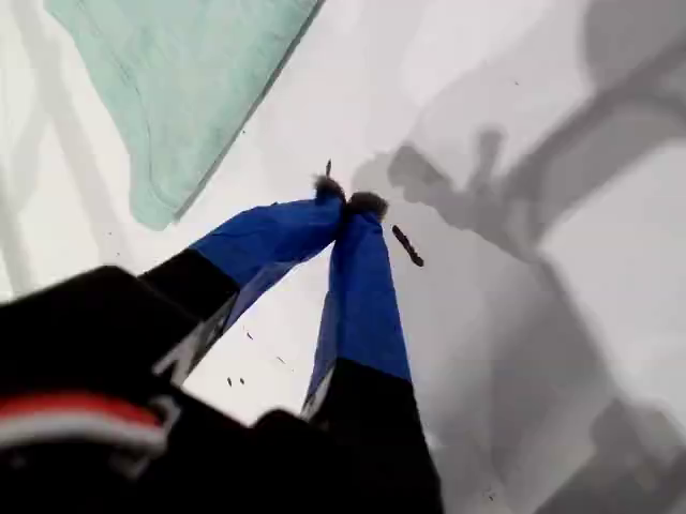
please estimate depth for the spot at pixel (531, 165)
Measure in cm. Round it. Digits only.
13
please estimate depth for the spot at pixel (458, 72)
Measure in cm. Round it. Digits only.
14
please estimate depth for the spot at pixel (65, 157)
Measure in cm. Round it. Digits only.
29
